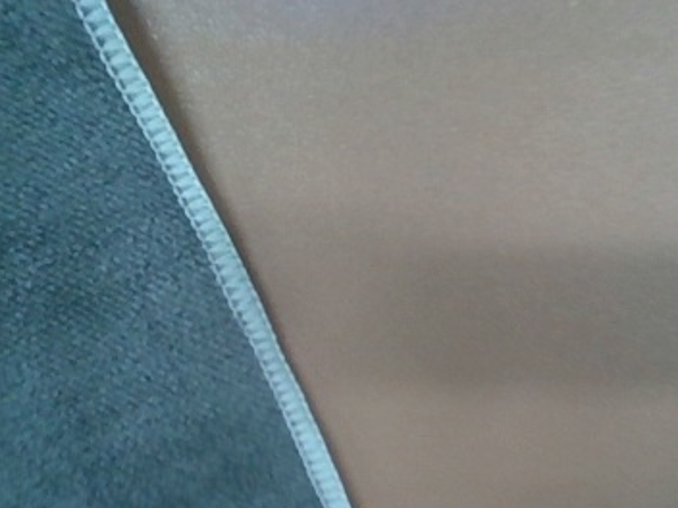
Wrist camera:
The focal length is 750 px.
- Does this frame include the towel? True or false?
= true
